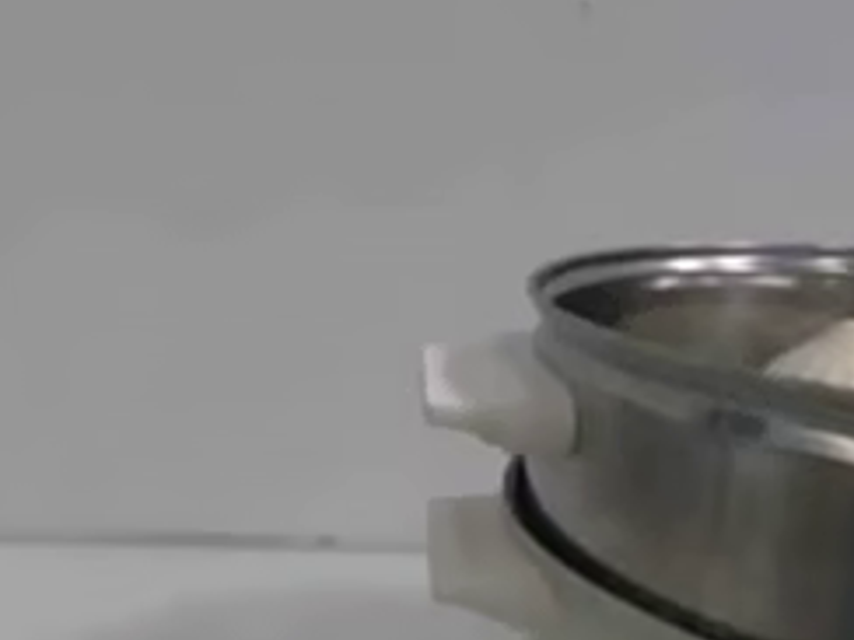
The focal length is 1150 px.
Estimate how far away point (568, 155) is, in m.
0.654
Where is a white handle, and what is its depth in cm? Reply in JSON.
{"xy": [495, 396], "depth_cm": 35.5}
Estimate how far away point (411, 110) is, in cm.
64.5
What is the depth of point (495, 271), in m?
0.677
